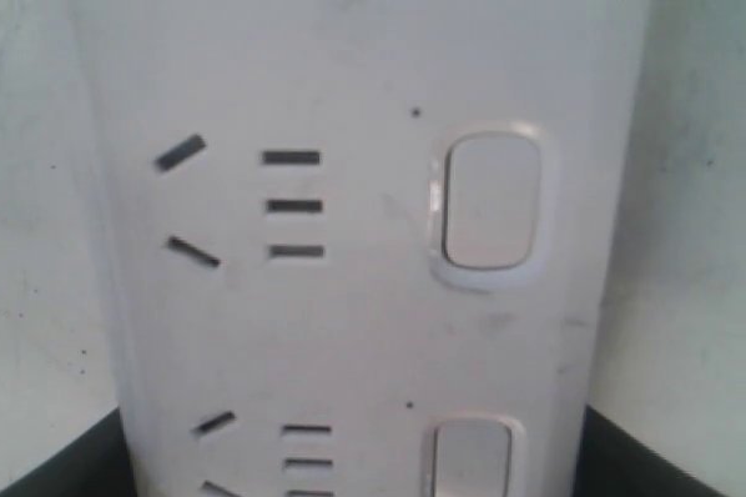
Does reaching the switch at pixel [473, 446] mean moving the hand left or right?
right
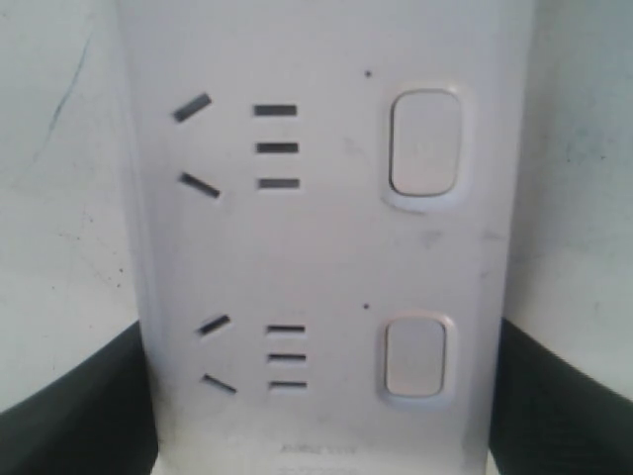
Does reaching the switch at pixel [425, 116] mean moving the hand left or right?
right
